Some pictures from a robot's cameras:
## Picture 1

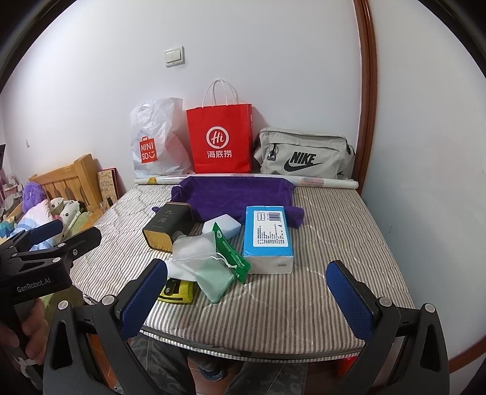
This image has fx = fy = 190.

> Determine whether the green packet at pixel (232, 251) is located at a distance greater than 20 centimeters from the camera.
yes
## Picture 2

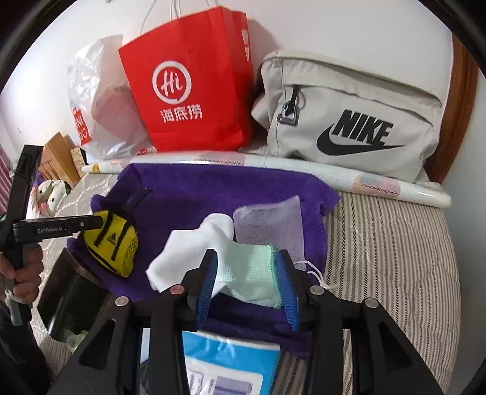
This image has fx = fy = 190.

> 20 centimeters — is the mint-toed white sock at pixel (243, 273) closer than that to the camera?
yes
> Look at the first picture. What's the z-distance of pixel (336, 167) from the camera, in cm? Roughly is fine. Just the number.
64
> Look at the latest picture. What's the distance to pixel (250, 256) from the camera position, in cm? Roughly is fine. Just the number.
18
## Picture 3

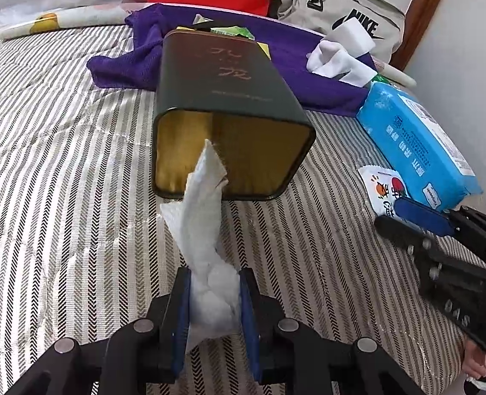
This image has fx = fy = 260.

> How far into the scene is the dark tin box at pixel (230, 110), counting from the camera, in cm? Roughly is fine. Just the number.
11
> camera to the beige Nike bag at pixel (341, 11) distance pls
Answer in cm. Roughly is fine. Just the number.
40
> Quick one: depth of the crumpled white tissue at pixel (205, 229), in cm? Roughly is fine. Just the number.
13
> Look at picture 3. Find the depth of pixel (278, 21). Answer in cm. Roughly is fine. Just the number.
38
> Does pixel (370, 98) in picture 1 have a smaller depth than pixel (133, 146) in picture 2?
no
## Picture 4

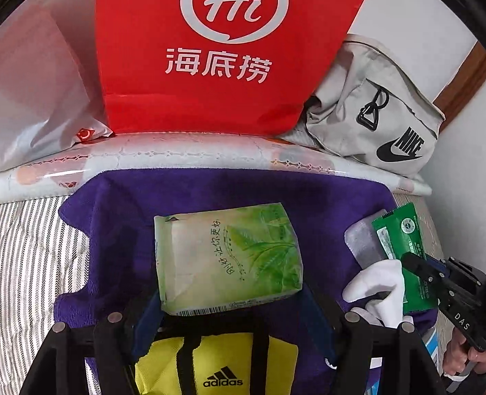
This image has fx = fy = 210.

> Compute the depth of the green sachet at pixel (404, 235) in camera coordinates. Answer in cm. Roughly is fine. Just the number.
17
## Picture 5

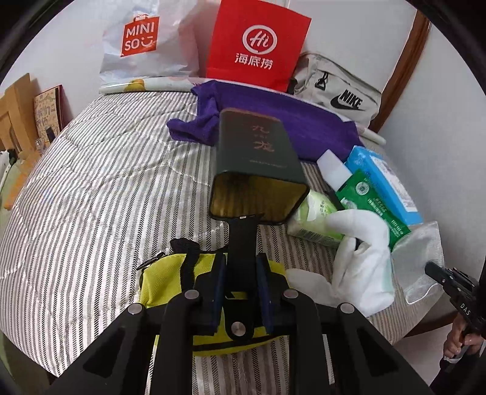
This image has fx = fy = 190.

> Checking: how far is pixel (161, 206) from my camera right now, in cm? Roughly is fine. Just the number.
17
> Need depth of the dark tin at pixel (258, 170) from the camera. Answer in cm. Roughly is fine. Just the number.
14
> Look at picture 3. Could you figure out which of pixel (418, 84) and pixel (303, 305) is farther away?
pixel (418, 84)
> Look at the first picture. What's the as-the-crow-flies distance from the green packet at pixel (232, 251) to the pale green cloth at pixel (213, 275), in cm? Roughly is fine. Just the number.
6
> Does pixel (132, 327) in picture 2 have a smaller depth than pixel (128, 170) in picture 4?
yes
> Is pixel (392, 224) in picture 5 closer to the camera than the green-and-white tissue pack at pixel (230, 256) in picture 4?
no
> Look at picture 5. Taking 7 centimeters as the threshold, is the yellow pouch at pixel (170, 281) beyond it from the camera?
yes
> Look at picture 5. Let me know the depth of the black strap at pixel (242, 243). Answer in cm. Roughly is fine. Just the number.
12
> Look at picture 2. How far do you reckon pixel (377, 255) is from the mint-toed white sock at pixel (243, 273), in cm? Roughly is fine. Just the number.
17
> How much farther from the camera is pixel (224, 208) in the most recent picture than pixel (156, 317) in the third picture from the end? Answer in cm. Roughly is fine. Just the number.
9
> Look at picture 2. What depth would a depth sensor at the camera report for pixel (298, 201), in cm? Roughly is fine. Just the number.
22
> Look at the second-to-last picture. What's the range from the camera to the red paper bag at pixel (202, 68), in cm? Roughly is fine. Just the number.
16
